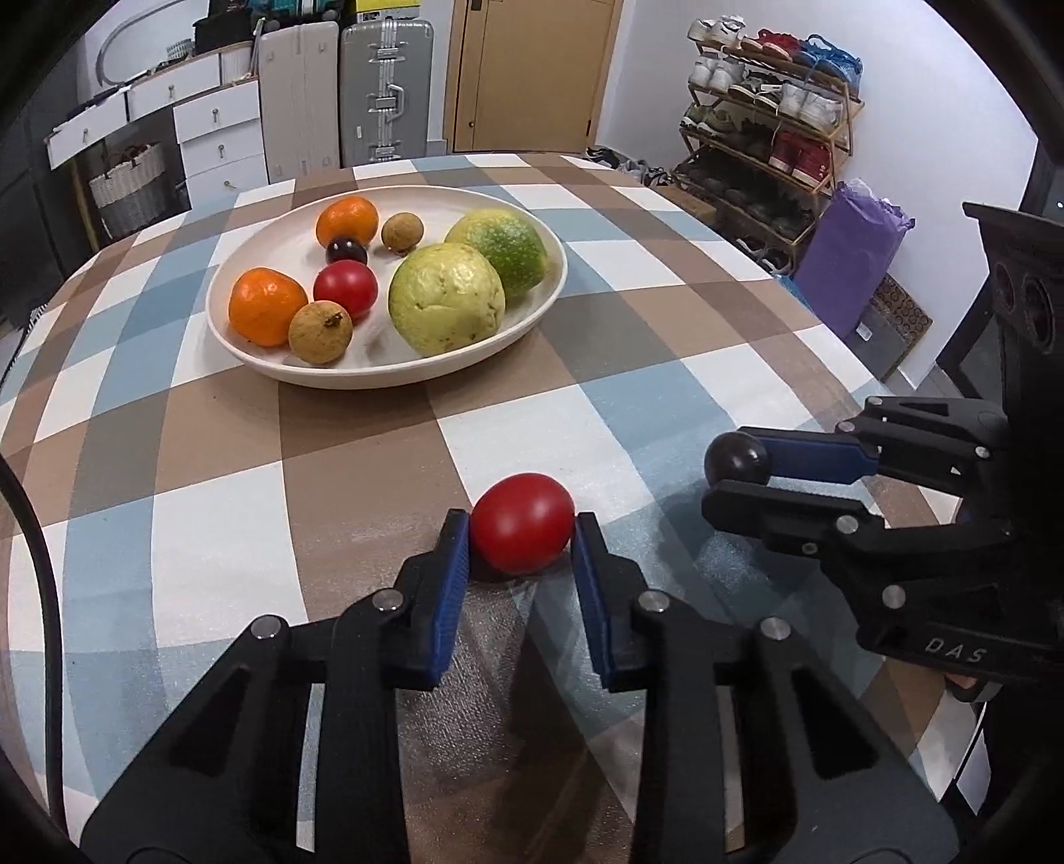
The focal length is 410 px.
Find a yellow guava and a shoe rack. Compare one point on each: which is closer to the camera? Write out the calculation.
Yellow guava: at (447, 300), depth ≈ 18.0 cm
Shoe rack: at (766, 134), depth ≈ 125.3 cm
Depths: 18.0 < 125.3
Closer: yellow guava
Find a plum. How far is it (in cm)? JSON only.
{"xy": [736, 460], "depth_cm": 14.9}
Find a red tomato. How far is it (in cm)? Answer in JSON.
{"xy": [523, 523], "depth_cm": 12.2}
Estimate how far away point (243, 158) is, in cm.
122.1
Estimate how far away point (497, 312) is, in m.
0.195
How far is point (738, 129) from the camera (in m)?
1.383
